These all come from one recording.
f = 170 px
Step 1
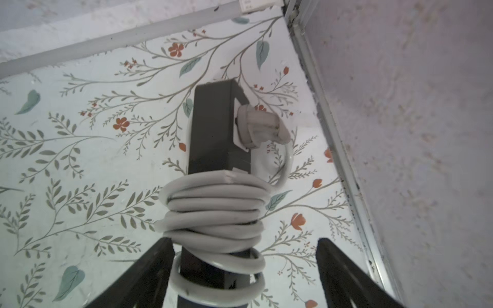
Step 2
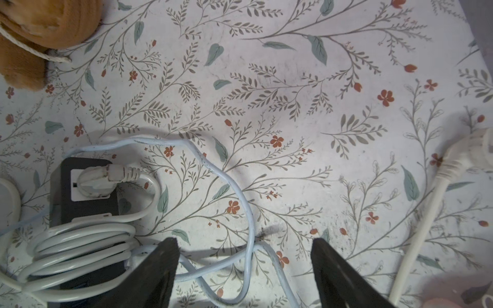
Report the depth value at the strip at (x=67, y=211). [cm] 17.5
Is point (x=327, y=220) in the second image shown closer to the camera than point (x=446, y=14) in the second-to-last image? No
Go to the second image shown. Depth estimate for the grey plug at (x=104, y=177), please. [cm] 18.4
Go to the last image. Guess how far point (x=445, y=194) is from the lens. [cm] 17.9
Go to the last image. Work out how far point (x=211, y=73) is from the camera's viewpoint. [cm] 22.6
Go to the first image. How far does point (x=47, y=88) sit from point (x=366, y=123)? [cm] 34.3
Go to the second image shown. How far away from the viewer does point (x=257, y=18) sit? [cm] 22.1
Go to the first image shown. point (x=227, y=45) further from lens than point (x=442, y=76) Yes
